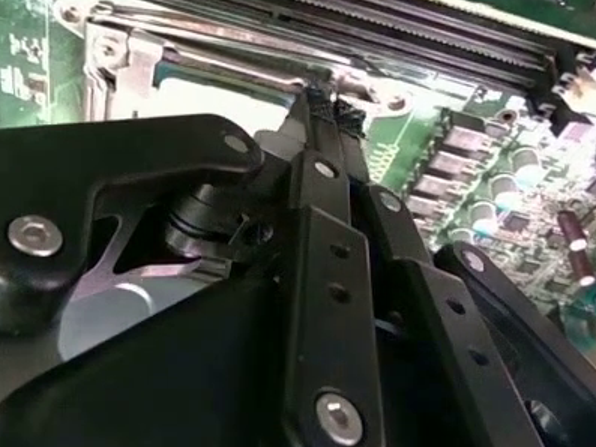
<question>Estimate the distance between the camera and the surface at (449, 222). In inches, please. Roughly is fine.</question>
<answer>approx. 8 inches</answer>
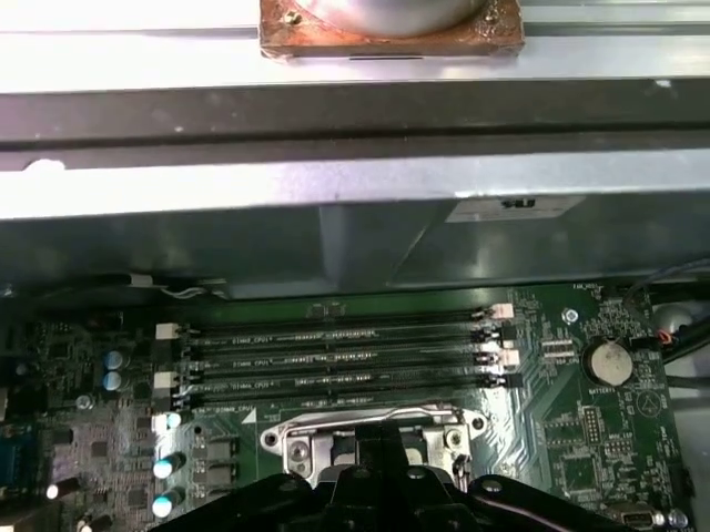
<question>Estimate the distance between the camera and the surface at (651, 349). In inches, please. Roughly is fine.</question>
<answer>approx. 8 inches</answer>
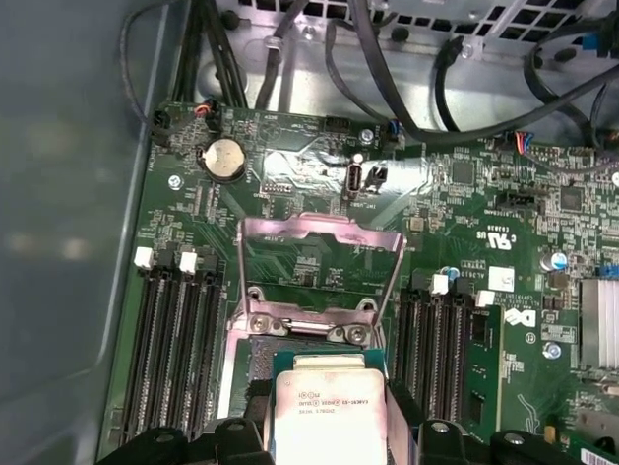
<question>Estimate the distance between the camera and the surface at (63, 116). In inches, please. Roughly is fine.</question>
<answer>approx. 5 inches</answer>
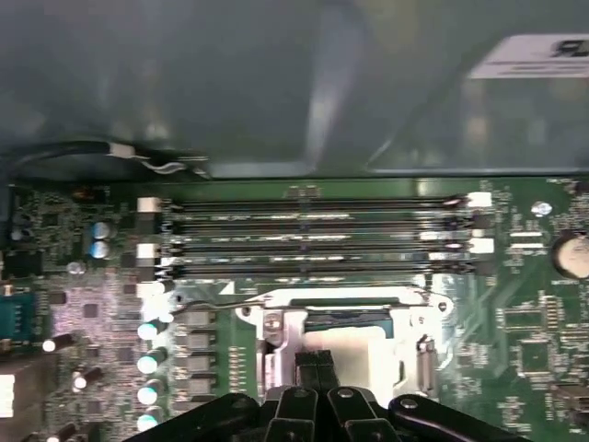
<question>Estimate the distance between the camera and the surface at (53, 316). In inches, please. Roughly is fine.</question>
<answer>approx. 7 inches</answer>
